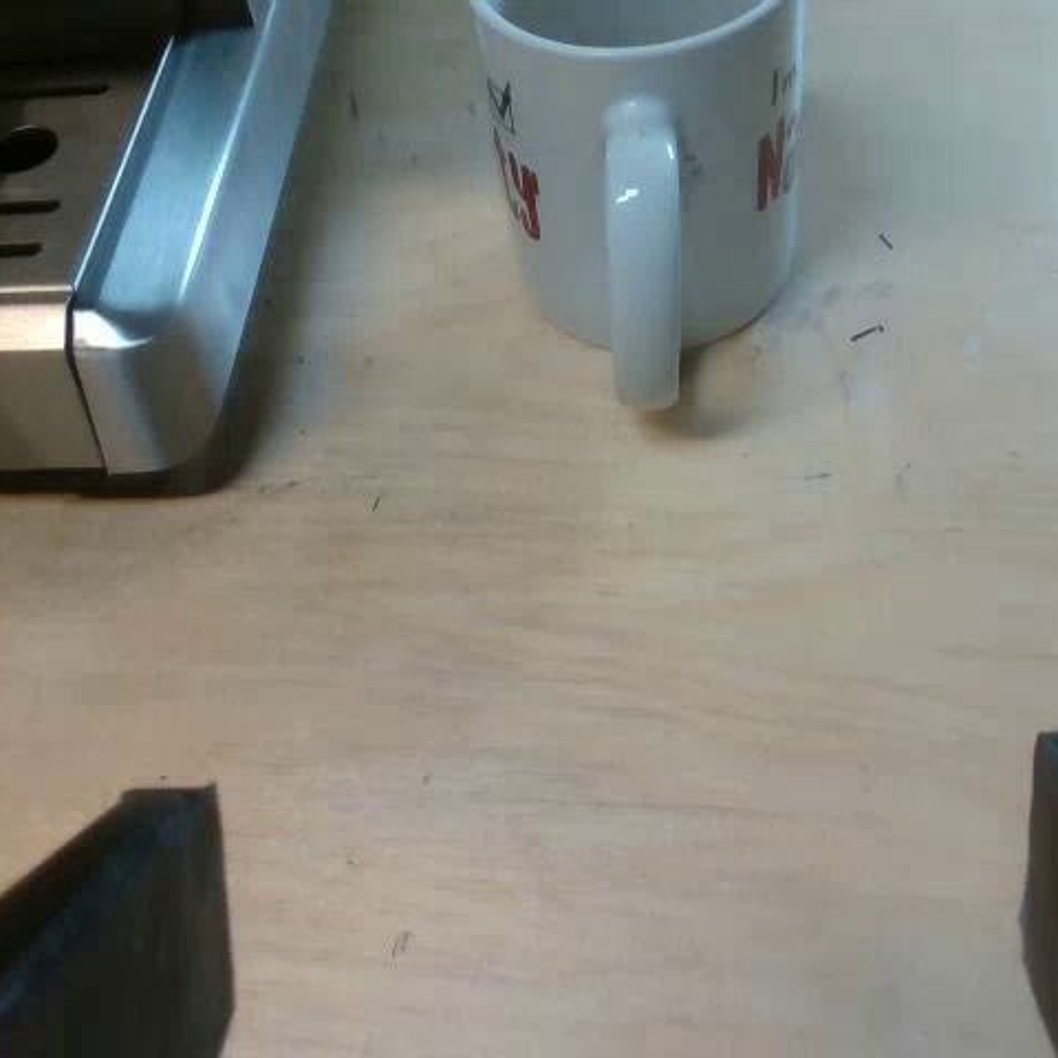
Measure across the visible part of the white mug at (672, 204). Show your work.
Actual span ~ 7.6 cm
Edge pixels: (510, 204), (796, 204)
Apparent span = 796 - 510 = 286 px
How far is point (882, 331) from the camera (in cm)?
36.9
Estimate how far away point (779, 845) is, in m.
0.285
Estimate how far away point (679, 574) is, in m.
0.328
